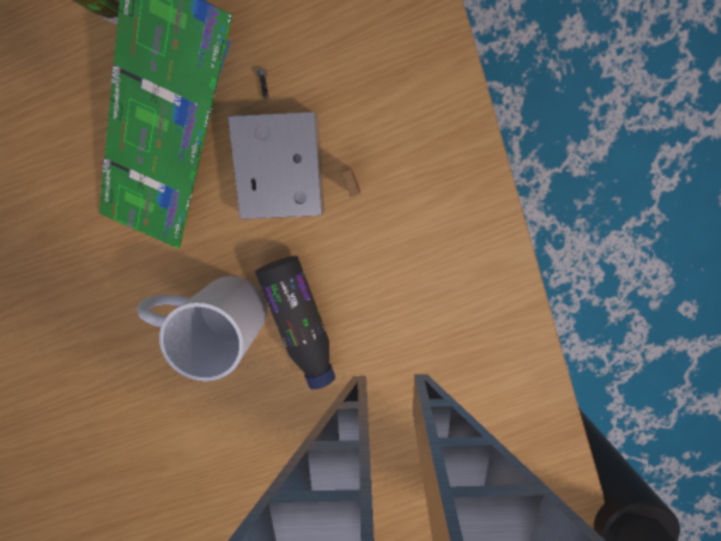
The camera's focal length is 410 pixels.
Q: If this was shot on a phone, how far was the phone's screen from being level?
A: About 14°
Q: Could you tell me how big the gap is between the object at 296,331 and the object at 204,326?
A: About 0.4 inches
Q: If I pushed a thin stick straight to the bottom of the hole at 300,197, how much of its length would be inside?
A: About 0.3 inches
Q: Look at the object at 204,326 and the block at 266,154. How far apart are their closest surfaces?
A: About 2.6 inches
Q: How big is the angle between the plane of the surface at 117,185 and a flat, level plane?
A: About 18°
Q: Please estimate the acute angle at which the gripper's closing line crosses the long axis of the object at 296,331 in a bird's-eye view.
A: About 73°
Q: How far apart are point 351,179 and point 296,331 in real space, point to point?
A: About 6.0 inches
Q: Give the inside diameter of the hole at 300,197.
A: About 0.5 inches
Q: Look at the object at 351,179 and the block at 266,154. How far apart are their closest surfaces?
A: About 0.8 inches
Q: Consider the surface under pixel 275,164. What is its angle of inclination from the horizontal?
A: About 0°
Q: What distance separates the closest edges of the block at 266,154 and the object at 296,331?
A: About 1.6 inches
